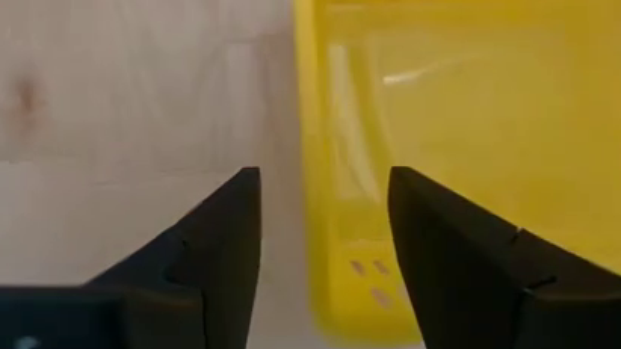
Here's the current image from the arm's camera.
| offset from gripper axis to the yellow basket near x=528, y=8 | Right by 3.2in and up by 1.0in. |
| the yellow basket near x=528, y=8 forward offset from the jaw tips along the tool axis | 3.4in. |
